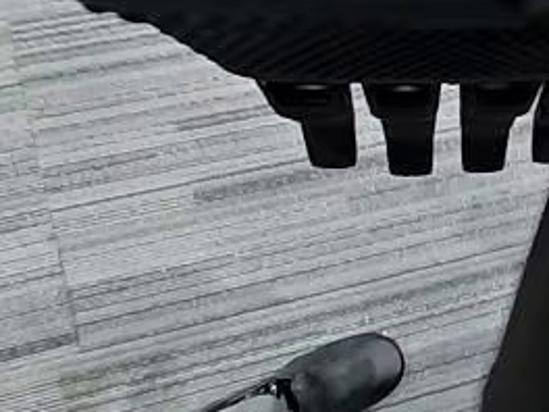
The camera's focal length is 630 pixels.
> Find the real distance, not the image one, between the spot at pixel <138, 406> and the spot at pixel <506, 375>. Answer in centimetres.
60.1
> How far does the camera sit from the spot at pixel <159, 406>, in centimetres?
61.6
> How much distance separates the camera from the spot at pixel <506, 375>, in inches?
2.3
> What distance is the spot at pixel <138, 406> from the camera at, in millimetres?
620
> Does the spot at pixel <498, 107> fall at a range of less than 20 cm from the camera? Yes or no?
yes
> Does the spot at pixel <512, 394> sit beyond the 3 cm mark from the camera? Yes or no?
yes
